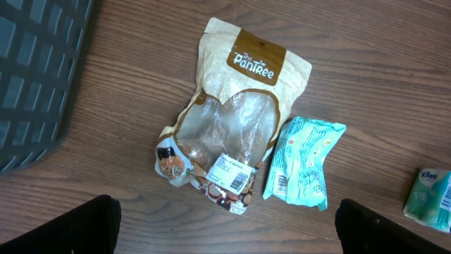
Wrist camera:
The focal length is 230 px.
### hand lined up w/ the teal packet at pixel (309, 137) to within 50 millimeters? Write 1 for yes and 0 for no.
0

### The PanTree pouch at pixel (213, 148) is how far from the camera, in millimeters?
I'd say 278 millimeters.

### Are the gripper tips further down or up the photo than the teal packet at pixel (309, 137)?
The gripper tips are further down in the photo.

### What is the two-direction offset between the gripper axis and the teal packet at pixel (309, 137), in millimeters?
The sideways and vertical offset from the gripper's axis to the teal packet at pixel (309, 137) is 104 millimeters to the right and 66 millimeters down.

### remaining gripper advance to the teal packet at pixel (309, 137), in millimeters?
Still 182 millimeters.

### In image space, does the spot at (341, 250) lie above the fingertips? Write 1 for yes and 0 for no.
0.

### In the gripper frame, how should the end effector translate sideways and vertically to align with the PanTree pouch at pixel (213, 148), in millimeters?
Move 15 millimeters to the left and 73 millimeters down.

